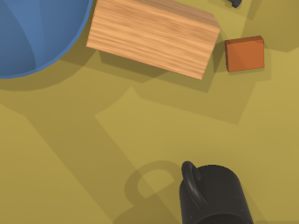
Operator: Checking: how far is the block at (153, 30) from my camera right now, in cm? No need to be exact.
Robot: Approximately 37 cm
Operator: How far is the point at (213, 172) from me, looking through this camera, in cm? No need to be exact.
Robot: Approximately 48 cm
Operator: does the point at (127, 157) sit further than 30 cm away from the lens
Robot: Yes
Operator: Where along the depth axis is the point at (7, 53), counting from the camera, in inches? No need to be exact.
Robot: Approximately 16 in
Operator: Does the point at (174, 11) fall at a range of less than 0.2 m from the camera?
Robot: No
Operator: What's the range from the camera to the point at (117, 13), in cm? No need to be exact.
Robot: Approximately 37 cm
